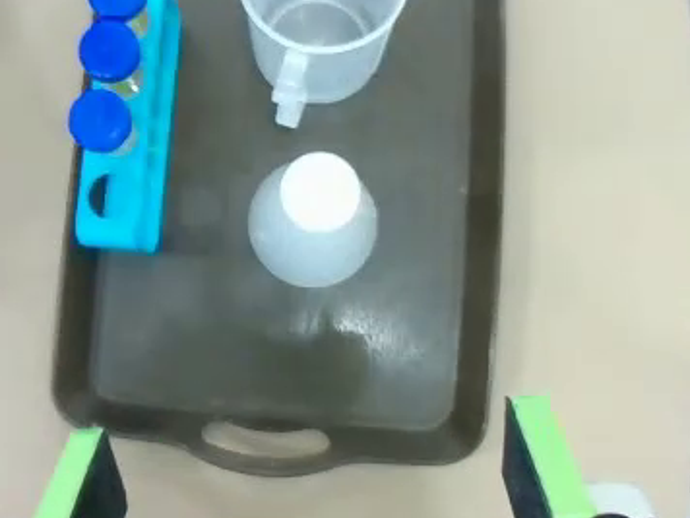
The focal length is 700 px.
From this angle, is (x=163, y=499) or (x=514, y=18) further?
(x=514, y=18)

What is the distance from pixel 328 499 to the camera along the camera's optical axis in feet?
1.531

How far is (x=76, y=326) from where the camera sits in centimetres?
44.3

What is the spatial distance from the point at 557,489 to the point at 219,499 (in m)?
0.385

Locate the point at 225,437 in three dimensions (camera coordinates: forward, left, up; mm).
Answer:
(459, 78, -121)

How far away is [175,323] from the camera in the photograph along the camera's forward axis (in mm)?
462

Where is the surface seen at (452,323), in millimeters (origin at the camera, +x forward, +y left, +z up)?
(476, -74, -43)

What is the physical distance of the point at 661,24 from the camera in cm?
51.2

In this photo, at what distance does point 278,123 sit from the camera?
475mm

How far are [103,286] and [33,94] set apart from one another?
15.3 centimetres

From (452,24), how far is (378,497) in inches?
13.32

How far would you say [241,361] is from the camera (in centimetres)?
46.4

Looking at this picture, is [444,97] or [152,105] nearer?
[152,105]

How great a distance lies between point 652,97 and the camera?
506mm

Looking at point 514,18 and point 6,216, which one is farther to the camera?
point 514,18

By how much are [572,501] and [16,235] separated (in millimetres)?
445

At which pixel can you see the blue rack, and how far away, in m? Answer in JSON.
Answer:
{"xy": [134, 191], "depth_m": 0.411}

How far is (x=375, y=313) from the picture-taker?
18.60 inches
